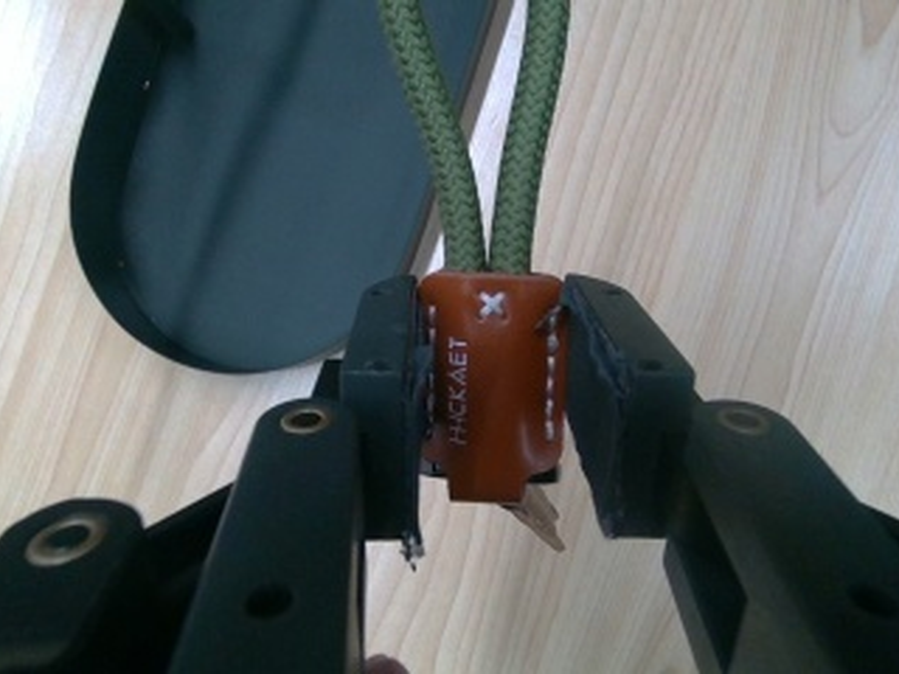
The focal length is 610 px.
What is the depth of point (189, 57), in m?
0.291
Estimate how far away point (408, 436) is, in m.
0.083
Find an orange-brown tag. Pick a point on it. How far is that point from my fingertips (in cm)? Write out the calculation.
Where the fingertips would meet: at (479, 310), depth ≈ 10.8 cm
Orange-brown tag: at (495, 321), depth ≈ 9.8 cm
Forward = object depth - fingertip depth = 9.8 - 10.8 = -1.0 cm
Right of the fingertips ≈ 0.2 cm
Down from the fingertips ≈ 0.2 cm
Straight-line distance = √(forward² + right² + down²) = √((-1.0)² + 0.2² + 0.2²) = 1.0 cm
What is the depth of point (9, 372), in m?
0.294
